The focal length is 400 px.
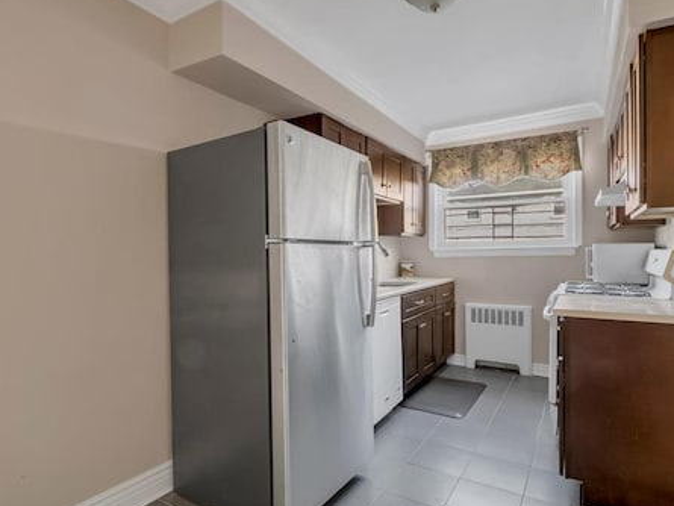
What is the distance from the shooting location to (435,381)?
12.2 feet

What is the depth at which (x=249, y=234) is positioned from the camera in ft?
5.87

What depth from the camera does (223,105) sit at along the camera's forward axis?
8.17ft

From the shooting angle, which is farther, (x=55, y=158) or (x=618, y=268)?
(x=618, y=268)

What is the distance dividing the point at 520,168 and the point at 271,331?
128 inches

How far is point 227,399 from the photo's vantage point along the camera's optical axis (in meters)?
1.88

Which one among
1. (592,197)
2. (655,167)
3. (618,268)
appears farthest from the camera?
(592,197)

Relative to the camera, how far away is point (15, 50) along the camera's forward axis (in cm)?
162

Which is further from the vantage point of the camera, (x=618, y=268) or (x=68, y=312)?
(x=618, y=268)

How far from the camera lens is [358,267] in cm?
217

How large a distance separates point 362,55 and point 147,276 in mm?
1956

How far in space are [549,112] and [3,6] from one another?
394cm

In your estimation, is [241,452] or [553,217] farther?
[553,217]

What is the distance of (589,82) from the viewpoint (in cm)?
308

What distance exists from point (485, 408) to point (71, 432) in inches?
106

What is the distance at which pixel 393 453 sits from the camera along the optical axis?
8.09 feet

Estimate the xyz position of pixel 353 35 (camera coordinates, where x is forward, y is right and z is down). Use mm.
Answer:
(2457, 107, -1340)

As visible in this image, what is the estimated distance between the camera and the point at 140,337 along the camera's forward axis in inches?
80.6

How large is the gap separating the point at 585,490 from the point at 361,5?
271 centimetres

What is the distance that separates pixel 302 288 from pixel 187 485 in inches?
48.5

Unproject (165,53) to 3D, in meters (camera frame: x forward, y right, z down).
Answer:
(2.17, -0.91, -1.07)

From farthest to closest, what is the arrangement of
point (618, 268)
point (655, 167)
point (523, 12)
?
point (618, 268) > point (523, 12) > point (655, 167)

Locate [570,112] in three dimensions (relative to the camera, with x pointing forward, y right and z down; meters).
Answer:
(3.63, 2.17, -1.30)
